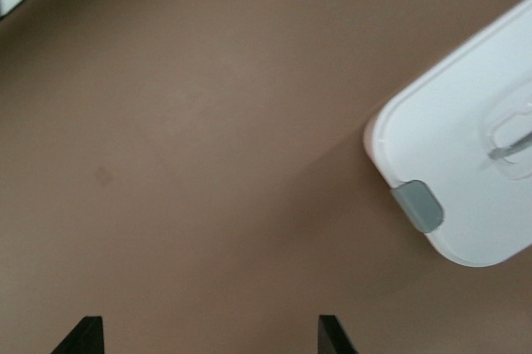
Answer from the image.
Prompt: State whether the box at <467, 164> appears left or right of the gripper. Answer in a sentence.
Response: Horizontally, the box at <467, 164> is offset from the gripper to the right.

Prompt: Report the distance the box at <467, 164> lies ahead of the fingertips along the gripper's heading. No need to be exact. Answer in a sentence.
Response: In the gripper's forward direction, the gap from the tips to the box at <467, 164> measures 0.25 meters.

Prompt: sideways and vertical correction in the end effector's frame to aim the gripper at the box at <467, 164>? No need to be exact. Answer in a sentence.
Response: To center the box at <467, 164> on the tool axis, the gripper moves 0.27 meters right and 0.07 meters up.

